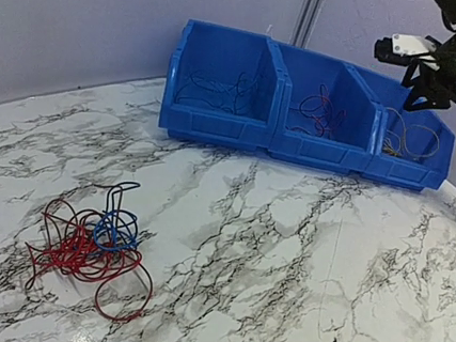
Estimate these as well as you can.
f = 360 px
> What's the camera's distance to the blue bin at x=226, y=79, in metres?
0.659 m.
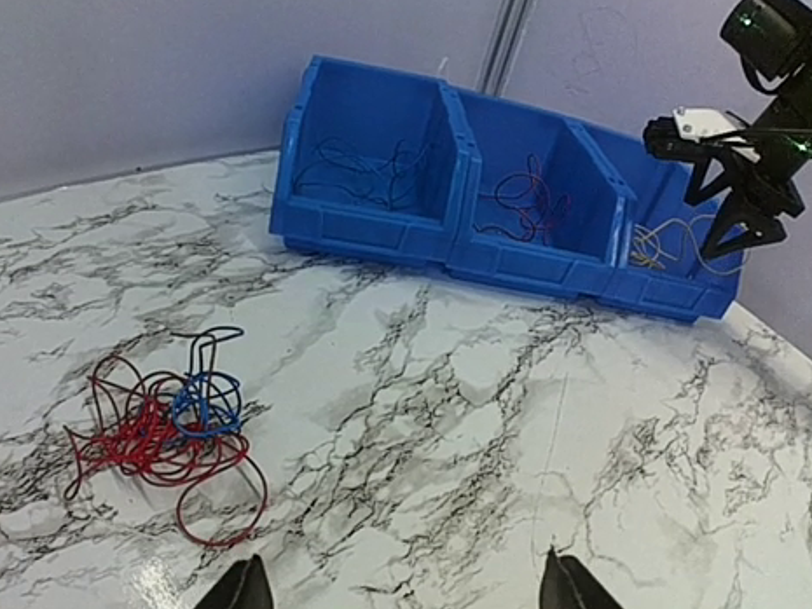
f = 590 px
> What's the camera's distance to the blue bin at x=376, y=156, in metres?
0.677 m.
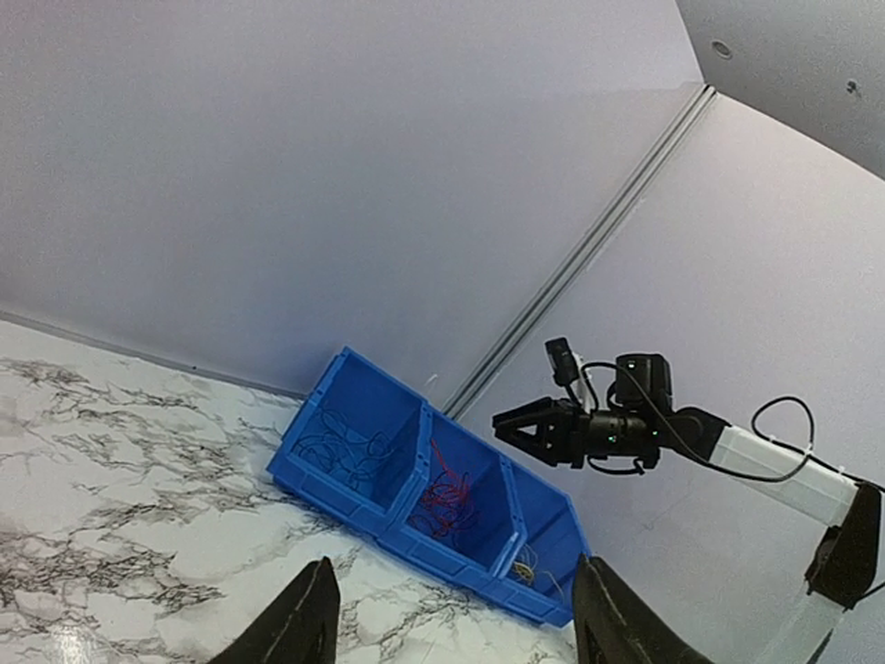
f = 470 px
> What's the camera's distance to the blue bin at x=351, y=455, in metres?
0.653 m.
